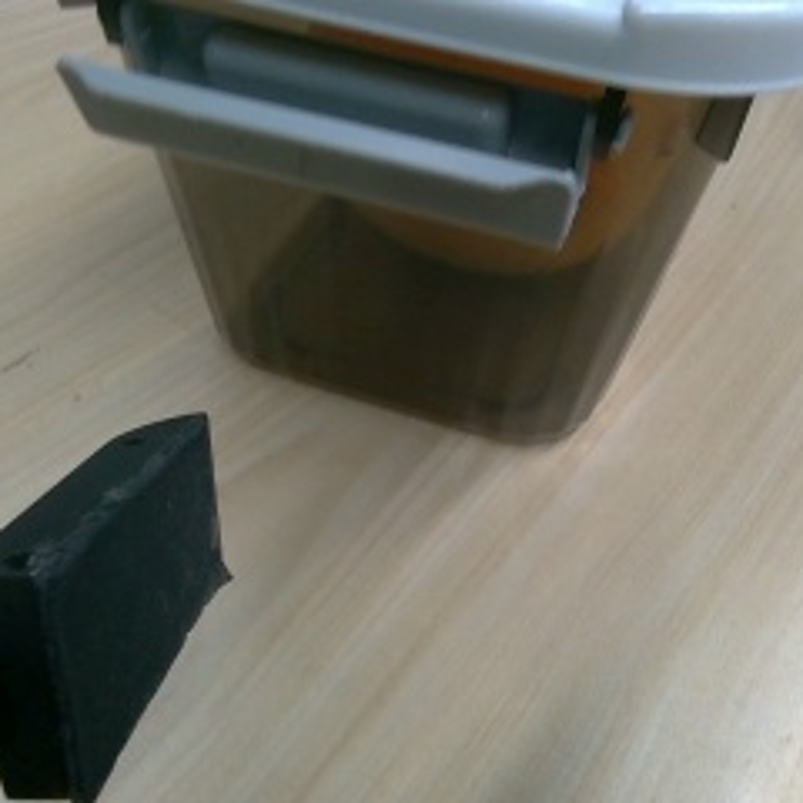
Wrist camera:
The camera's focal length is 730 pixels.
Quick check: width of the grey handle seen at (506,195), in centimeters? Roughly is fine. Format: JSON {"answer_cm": 1}
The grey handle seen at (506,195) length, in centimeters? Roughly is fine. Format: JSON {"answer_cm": 9}
